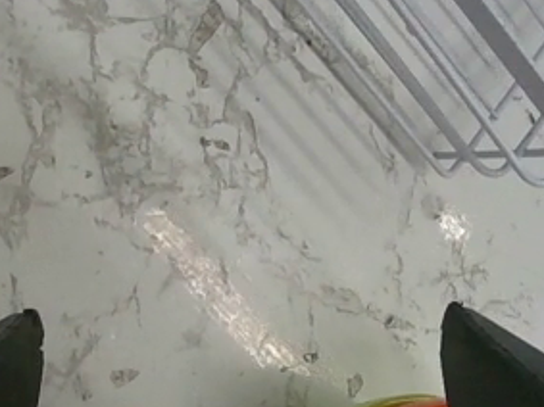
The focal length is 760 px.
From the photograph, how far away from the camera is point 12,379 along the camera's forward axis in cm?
12.8

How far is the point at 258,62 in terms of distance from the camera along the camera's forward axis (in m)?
0.330

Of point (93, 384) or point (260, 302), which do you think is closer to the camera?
point (93, 384)

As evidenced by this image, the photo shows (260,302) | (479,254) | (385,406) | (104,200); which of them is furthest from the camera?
(479,254)

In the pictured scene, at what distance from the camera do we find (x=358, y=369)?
0.332 meters

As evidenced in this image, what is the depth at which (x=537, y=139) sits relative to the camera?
39.5 cm

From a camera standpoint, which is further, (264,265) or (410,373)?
(410,373)

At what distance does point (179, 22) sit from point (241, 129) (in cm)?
5.1

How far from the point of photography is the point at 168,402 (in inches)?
11.52

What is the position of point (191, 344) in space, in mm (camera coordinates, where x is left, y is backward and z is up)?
(33, -300, -57)

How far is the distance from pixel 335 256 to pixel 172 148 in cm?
8.7

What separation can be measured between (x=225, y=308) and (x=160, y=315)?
1.11 inches

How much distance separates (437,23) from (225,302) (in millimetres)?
177

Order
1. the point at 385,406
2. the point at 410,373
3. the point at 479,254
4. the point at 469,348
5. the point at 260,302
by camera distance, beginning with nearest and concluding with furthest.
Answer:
the point at 469,348 < the point at 385,406 < the point at 260,302 < the point at 410,373 < the point at 479,254

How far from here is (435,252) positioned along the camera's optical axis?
0.359 metres

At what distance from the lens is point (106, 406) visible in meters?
0.282

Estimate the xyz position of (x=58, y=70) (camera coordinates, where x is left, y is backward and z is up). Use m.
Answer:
(0.083, -0.291, 0.052)

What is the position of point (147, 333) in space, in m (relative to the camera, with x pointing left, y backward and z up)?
(0.049, -0.293, -0.051)

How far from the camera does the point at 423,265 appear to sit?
35.4 cm

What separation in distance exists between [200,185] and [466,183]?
138mm

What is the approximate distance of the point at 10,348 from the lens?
0.417 feet

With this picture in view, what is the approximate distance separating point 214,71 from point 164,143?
0.128ft

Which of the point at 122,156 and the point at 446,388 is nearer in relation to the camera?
the point at 446,388
